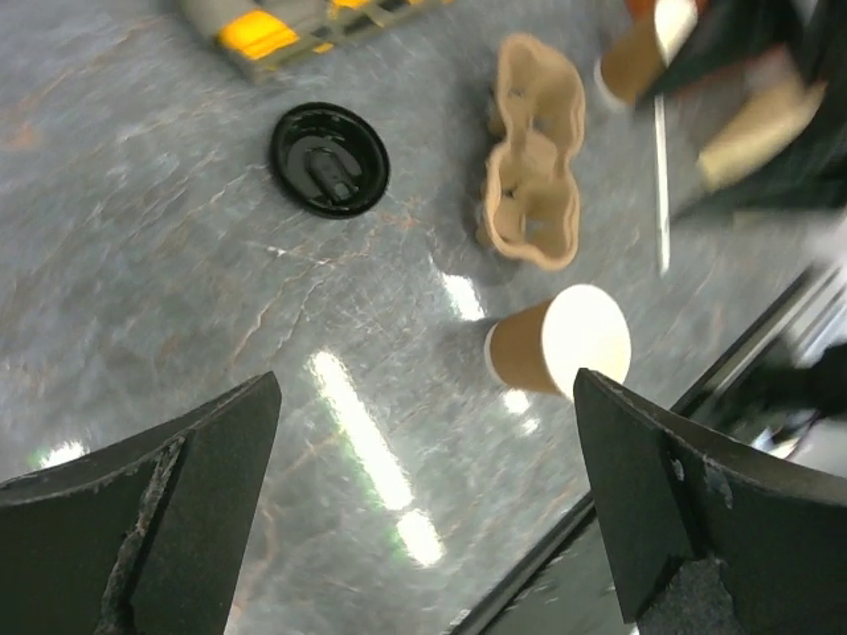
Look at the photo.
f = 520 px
### Say whether the arm needs to shift left or right to align with the open tan cup near (556, 347).
Right.

### Quick one: lateral offset from the jaws to the two-hole pulp carrier near (534, 151), in centimetres?
Right 9.1 centimetres.

### how far left or right do the fingers have to go to be in line with the loose black lid near (330, 159)
I need it in centimetres.
Left 7.4 centimetres.

### Estimate how much forward motion is left before the fingertips draw level with the two-hole pulp carrier near (534, 151). I need it in centimetres.
Approx. 31.5 centimetres.

